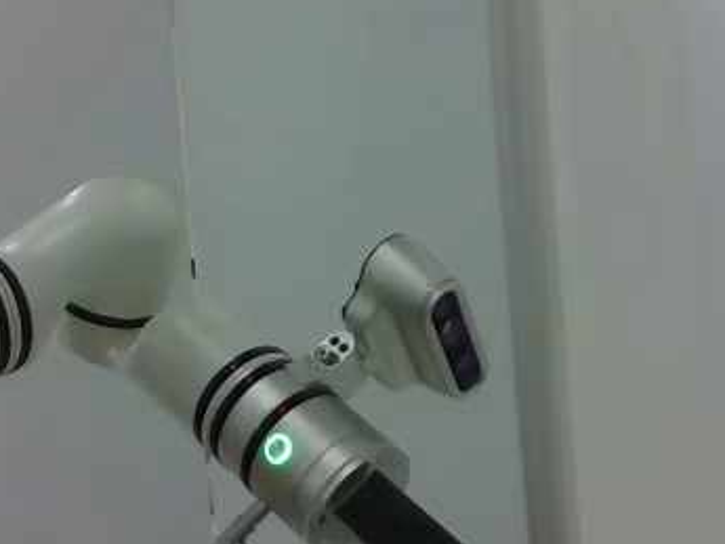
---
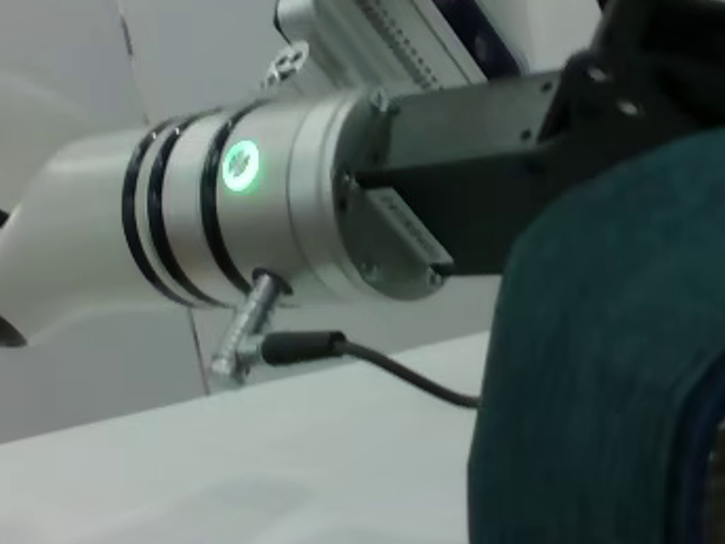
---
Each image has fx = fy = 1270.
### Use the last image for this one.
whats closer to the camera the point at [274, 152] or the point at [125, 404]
point at [274, 152]

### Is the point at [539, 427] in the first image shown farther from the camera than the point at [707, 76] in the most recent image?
Yes

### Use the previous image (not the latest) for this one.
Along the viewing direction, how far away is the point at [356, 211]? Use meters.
1.37

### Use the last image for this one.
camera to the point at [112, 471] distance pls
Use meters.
0.58

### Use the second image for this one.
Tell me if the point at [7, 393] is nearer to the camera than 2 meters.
Yes

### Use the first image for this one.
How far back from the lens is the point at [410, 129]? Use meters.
1.38

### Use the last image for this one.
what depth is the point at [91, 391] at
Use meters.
1.29

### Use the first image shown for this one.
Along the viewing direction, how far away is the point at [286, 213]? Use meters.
1.37

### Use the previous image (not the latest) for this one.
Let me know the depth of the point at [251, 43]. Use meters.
1.37

